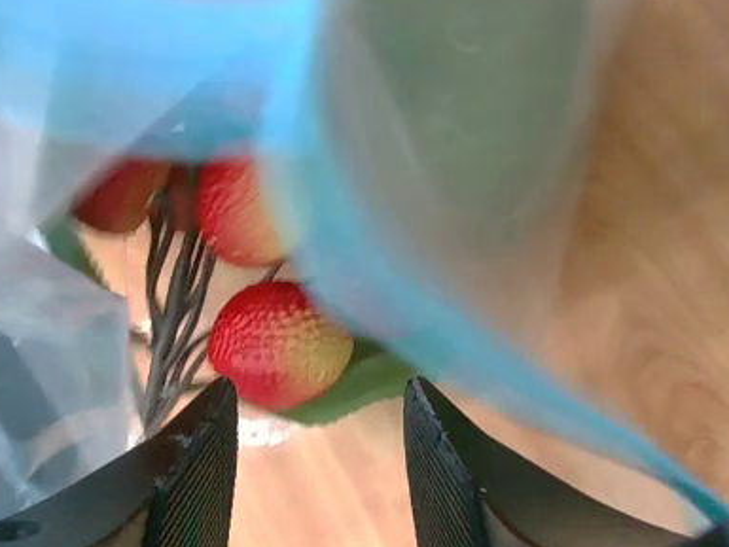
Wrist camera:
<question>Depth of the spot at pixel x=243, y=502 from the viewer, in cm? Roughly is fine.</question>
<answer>26 centimetres</answer>
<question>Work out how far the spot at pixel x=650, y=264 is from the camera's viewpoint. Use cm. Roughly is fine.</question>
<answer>20 centimetres</answer>
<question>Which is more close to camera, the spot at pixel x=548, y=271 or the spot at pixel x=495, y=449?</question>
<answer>the spot at pixel x=495, y=449</answer>
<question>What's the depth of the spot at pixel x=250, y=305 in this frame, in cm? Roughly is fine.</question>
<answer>22 centimetres</answer>
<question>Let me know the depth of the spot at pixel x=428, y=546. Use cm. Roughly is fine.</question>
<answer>11 centimetres</answer>
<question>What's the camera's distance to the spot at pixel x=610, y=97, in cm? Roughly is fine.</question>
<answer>21 centimetres</answer>
